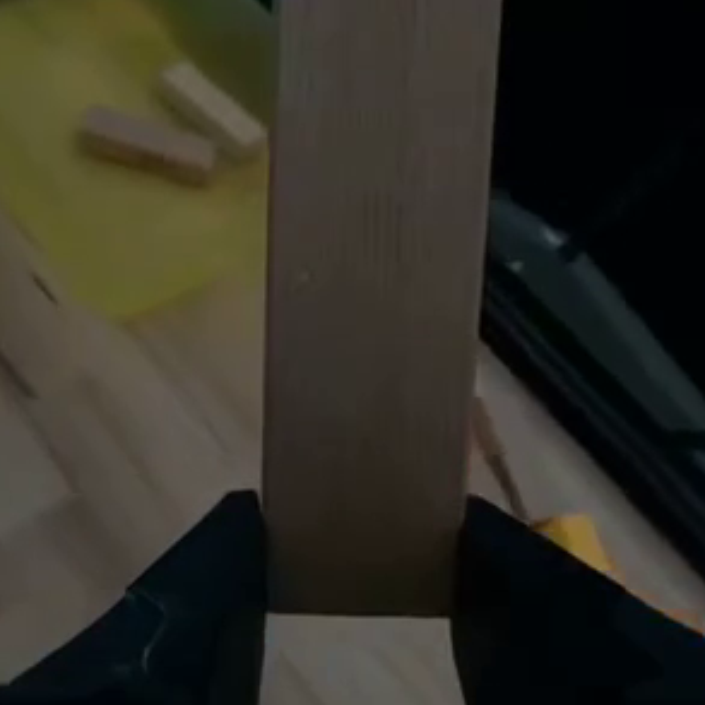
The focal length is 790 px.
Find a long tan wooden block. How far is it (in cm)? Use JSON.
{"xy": [388, 27], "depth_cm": 8.9}
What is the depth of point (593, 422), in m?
0.449
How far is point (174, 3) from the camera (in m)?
0.513
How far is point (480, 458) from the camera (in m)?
0.424
